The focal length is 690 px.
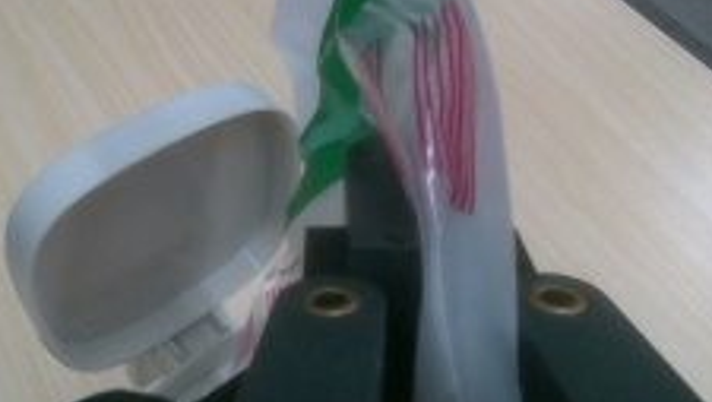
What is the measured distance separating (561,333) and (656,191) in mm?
378

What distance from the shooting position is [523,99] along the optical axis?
17.31 inches

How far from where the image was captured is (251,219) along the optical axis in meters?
0.197

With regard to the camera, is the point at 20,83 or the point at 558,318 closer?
the point at 558,318

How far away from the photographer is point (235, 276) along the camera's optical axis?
0.663ft

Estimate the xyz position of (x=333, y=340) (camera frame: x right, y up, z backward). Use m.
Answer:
(-0.002, -0.013, -0.067)

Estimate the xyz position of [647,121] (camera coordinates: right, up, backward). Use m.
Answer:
(0.189, 0.052, -0.449)

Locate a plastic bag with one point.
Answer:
(412, 58)

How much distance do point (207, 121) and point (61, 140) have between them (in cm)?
24.4

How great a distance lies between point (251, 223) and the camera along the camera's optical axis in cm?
19.8

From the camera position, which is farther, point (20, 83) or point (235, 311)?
point (20, 83)

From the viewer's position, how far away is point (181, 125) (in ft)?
0.469

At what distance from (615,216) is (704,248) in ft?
0.169

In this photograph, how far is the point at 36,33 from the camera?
39.7 cm

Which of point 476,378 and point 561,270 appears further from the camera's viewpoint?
point 561,270

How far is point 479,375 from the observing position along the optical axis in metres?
0.072

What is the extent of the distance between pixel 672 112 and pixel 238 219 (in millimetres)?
368

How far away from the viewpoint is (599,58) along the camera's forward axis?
47.9 cm
